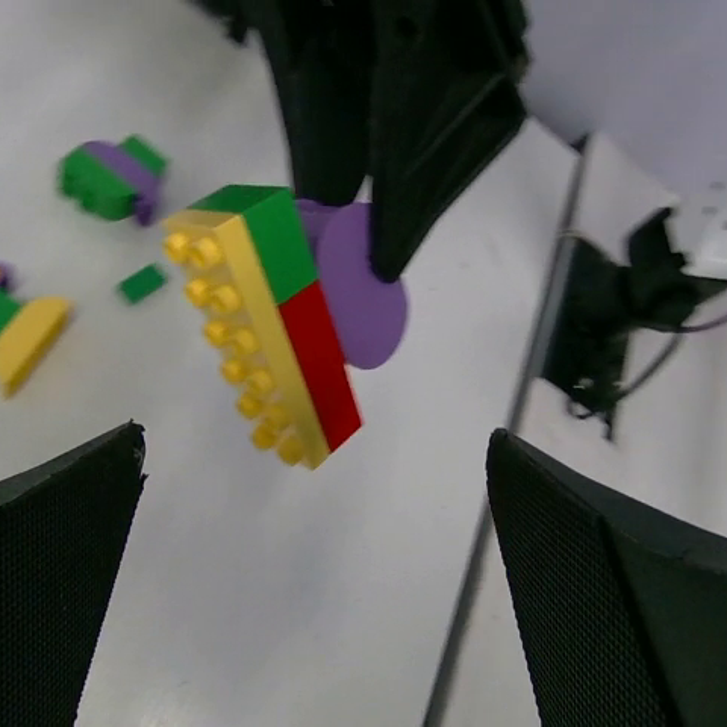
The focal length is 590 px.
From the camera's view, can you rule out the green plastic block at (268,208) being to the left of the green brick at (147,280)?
yes
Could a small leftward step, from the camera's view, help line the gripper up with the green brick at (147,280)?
yes
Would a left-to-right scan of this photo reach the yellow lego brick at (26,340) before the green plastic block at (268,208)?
yes
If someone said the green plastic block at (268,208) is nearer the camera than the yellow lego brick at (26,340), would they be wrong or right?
right
